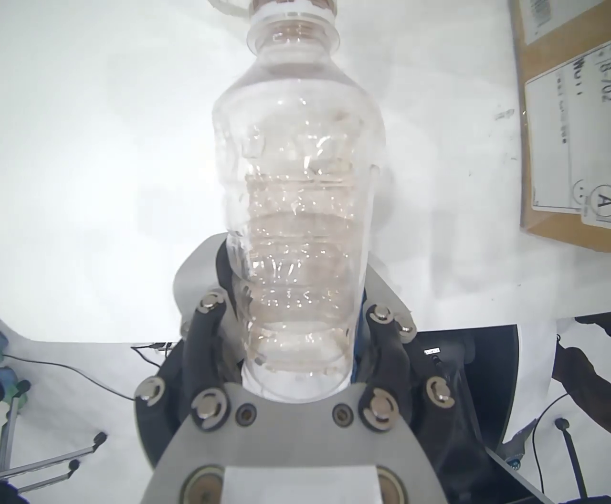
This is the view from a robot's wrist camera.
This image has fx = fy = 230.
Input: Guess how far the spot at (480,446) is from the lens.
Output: The camera is 53.2 centimeters from the spot at (480,446).
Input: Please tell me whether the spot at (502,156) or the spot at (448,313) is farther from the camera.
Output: the spot at (448,313)
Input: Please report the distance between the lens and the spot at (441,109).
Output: It's 12.8 centimeters away.
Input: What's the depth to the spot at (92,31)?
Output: Around 12.4 centimeters.
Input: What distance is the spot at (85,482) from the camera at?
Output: Roughly 120.0 centimeters.
